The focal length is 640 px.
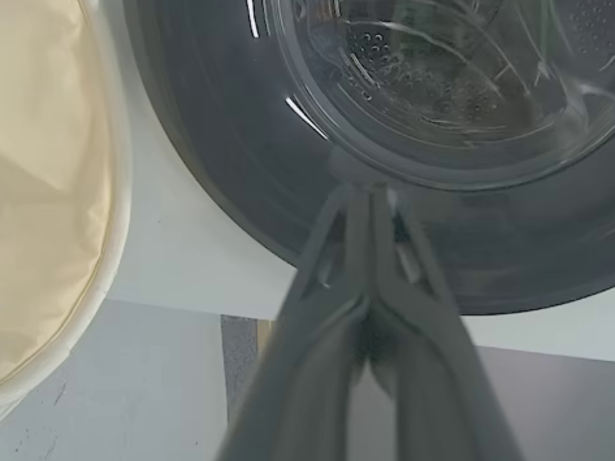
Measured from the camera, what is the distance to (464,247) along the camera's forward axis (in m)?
0.468

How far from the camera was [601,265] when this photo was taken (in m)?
0.411

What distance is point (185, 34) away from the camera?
44.0 centimetres

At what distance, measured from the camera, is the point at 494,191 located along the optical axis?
460 mm

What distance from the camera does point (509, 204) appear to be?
1.501 ft

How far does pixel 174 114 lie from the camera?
460 millimetres
